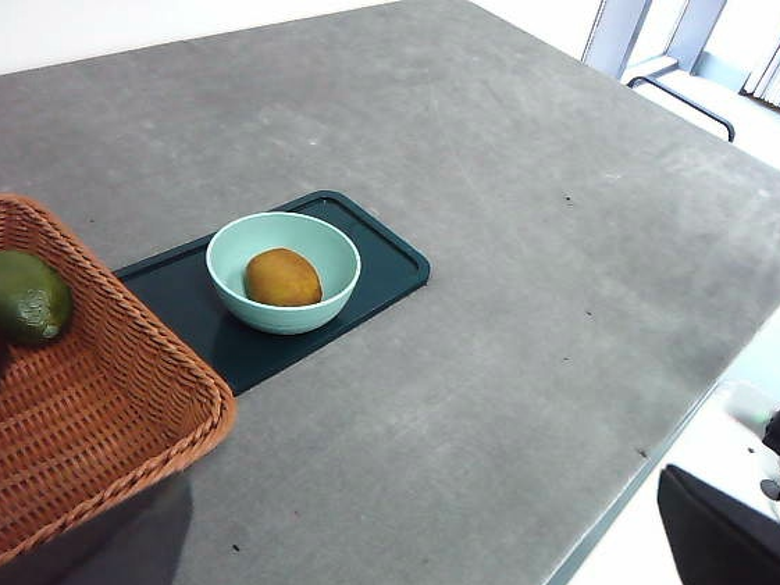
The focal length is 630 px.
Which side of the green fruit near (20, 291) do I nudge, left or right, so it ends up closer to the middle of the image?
left

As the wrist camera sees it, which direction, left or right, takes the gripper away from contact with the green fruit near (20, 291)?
right

